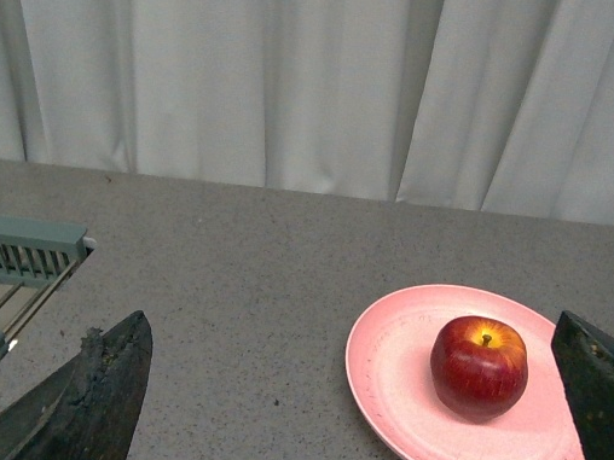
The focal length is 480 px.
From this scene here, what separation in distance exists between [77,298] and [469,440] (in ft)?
1.348

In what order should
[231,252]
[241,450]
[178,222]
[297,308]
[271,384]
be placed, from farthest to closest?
[178,222] > [231,252] > [297,308] > [271,384] > [241,450]

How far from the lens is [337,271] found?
0.574 m

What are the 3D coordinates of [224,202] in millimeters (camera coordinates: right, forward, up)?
(-120, 699, 40)

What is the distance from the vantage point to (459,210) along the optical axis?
28.27 inches

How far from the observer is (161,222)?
2.117 feet

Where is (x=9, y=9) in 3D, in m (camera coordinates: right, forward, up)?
(-0.413, 0.664, 0.306)

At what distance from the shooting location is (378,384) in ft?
1.398

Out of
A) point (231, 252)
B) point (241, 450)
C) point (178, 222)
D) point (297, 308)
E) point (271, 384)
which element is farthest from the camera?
point (178, 222)

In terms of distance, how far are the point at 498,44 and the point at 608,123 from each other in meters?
0.187

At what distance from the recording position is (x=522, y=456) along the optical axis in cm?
37.8

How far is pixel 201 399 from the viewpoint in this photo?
1.344 ft

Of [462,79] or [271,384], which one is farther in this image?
[462,79]

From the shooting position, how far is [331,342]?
0.474 meters

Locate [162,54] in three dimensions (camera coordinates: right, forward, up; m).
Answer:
(-0.195, 0.651, 0.236)

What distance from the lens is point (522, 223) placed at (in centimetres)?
69.7

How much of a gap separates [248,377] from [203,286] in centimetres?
14.1

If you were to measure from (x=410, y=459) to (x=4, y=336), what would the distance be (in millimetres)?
420

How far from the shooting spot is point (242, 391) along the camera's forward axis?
41.9cm

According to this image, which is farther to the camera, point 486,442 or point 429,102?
point 429,102

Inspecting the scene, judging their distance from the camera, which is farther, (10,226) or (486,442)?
(10,226)

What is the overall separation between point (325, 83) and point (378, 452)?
461 millimetres

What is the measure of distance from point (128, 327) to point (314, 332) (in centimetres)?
40.7
